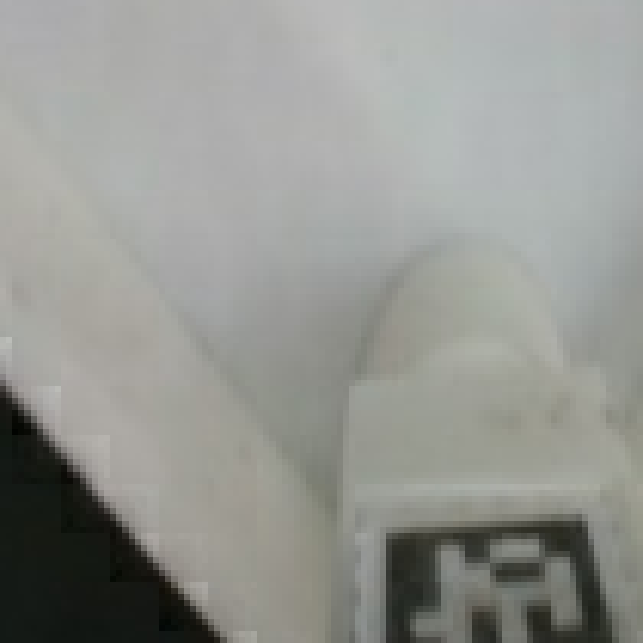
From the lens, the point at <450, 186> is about 6in away.
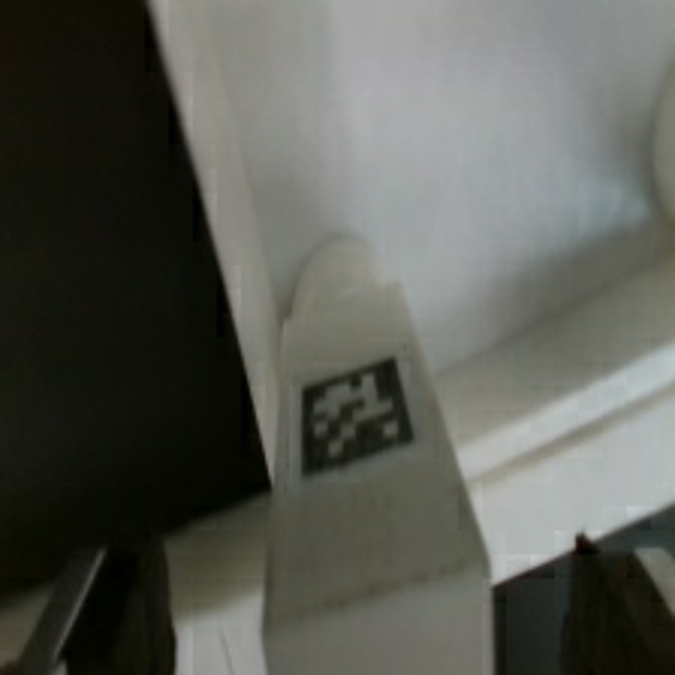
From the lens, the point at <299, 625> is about 3in away.
